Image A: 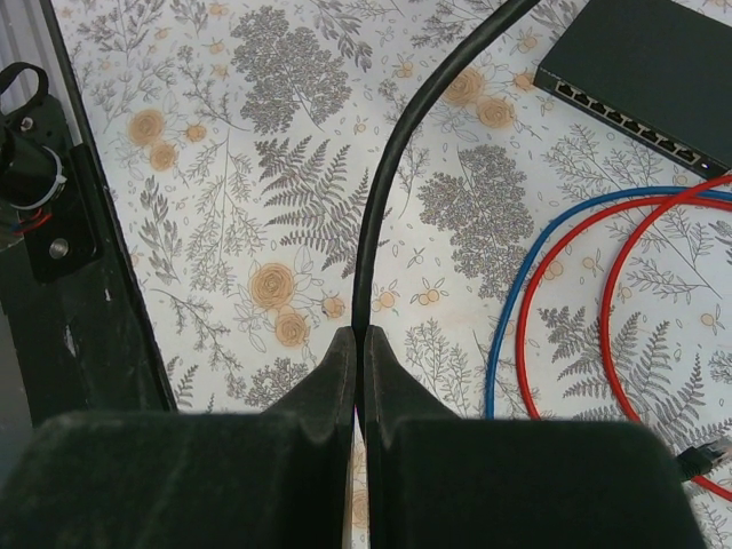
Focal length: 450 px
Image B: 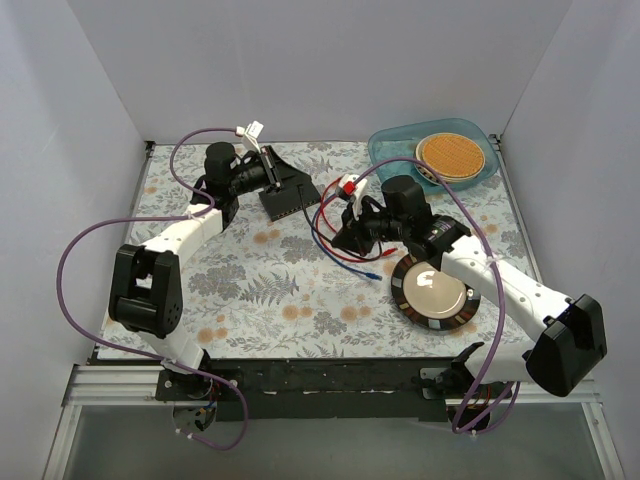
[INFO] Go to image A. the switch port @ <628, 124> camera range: 0.343 m
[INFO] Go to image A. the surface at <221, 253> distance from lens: 0.395 m
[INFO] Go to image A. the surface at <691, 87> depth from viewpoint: 0.330 m
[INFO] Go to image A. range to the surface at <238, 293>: 0.384 m
